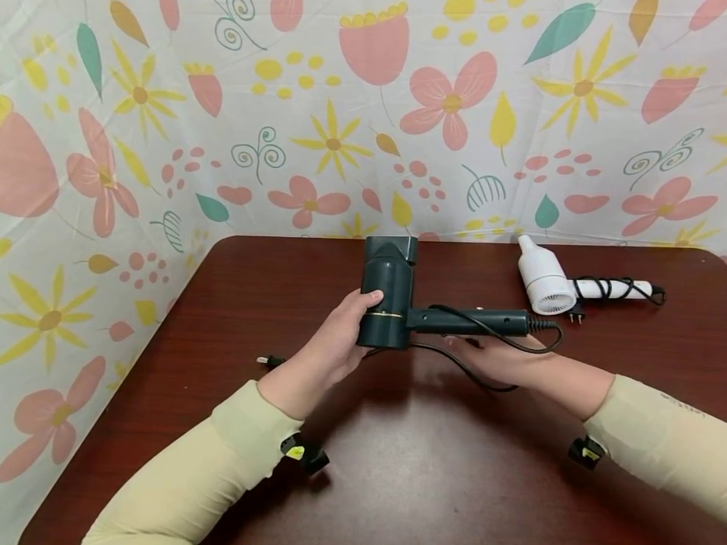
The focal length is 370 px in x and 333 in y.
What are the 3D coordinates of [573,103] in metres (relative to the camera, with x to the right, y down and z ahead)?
(0.290, -0.260, 0.483)

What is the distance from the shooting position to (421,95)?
510 millimetres

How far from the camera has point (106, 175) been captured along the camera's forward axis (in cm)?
47.0

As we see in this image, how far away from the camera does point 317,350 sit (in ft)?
1.325

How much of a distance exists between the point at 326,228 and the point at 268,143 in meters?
0.216

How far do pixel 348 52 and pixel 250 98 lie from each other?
0.574ft

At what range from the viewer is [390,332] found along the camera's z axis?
430mm

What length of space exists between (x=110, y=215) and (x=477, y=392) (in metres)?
0.533

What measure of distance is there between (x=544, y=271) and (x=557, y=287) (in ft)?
0.176

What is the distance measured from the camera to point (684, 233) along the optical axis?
2.129ft

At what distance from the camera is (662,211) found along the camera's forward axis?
0.609m

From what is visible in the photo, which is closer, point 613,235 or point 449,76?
point 449,76

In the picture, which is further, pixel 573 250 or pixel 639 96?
pixel 573 250

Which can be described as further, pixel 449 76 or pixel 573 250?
pixel 573 250

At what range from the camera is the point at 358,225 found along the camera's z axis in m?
0.748

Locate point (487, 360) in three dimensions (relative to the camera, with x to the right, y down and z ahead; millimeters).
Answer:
(138, 108, 399)

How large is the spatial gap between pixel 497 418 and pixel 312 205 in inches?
20.18

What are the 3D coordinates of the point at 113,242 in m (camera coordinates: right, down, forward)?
(-0.302, -0.041, 0.477)

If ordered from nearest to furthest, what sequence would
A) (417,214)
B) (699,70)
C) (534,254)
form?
(699,70), (534,254), (417,214)

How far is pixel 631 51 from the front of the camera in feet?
1.373

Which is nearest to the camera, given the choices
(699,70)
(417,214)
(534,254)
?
(699,70)

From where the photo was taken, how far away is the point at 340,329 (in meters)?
0.408

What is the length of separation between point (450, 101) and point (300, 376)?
1.482ft
